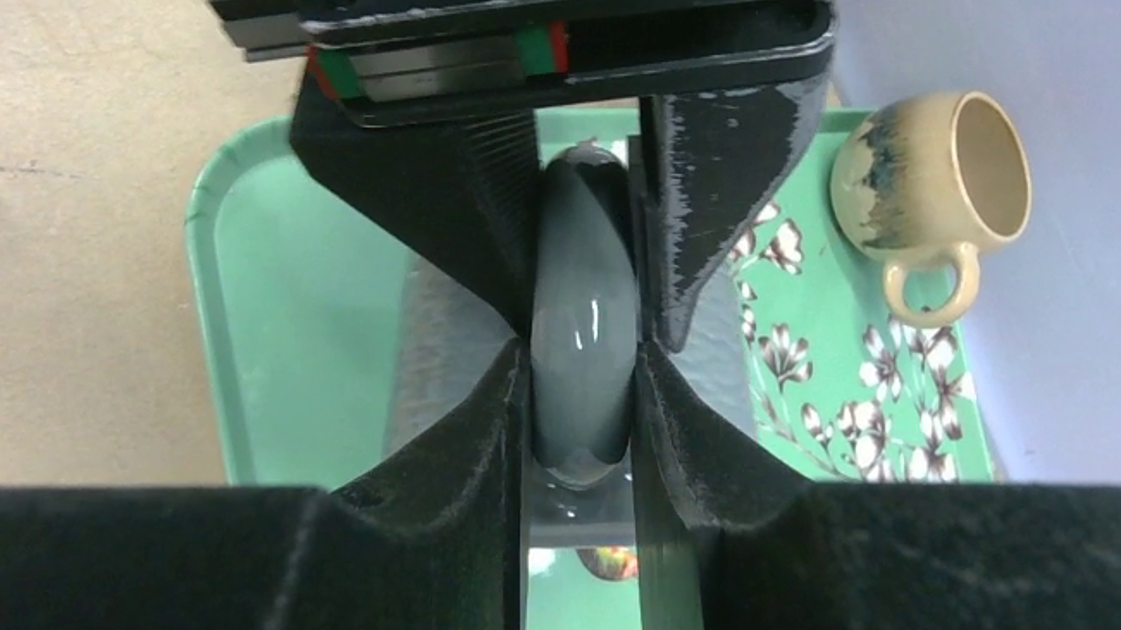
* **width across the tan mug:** 111 mm
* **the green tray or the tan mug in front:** The tan mug
